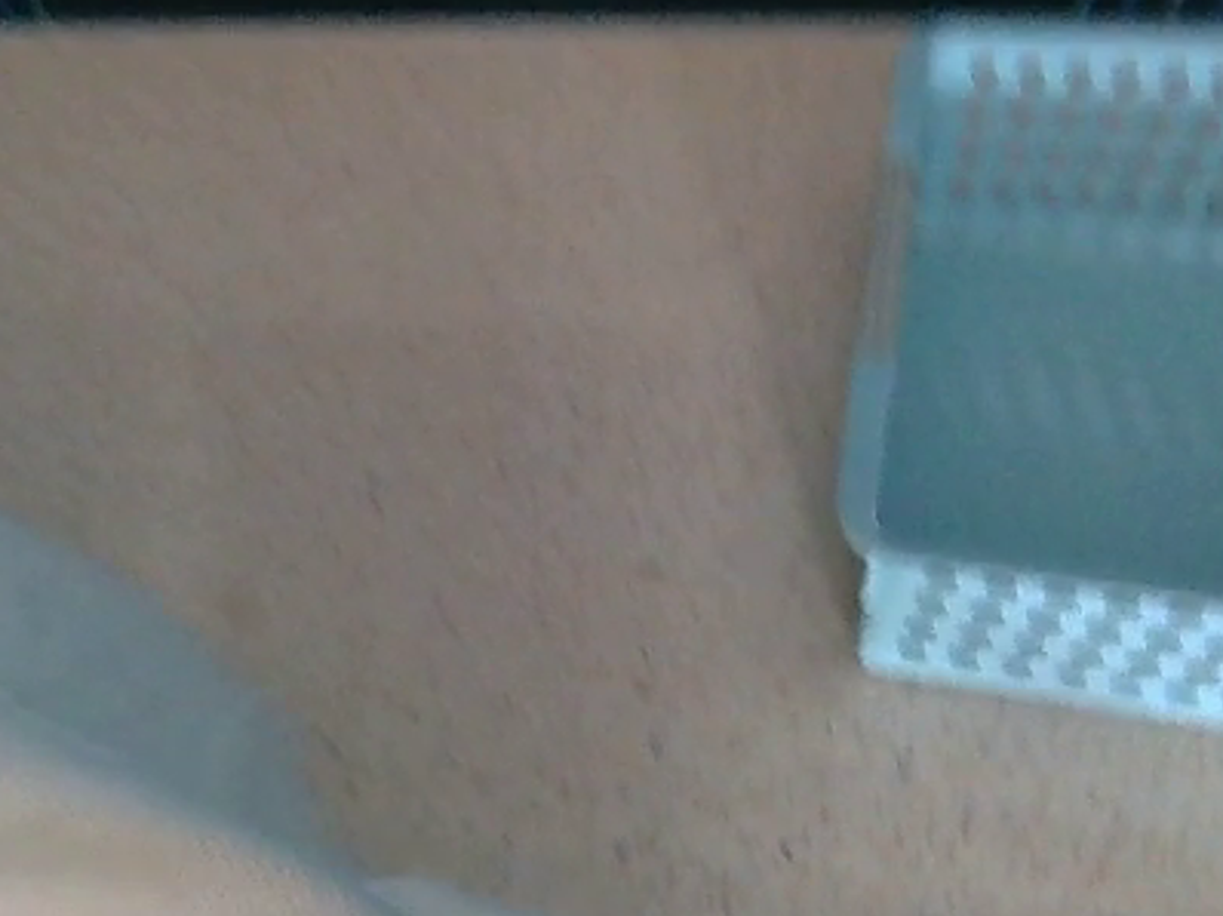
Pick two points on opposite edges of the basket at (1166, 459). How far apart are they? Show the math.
Actual size ≈ 21.7 cm
Edge pixels: (1162, 715), (1180, 27)
Size in the image = √((1180 − 1162)² + (715 − 27)²) = 688 px
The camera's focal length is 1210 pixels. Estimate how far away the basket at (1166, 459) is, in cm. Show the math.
Distance from the camera = focal length × actual size ÷ size in the image = 1210 × 21.7 ÷ 688 = 38.2 cm
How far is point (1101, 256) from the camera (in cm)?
43.7
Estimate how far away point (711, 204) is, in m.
0.480
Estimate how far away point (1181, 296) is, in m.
0.425
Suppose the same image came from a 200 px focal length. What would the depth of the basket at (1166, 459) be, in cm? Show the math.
Distance from the camera = focal length × actual size ÷ size in the image = 200 × 21.7 ÷ 688 = 6.3 cm
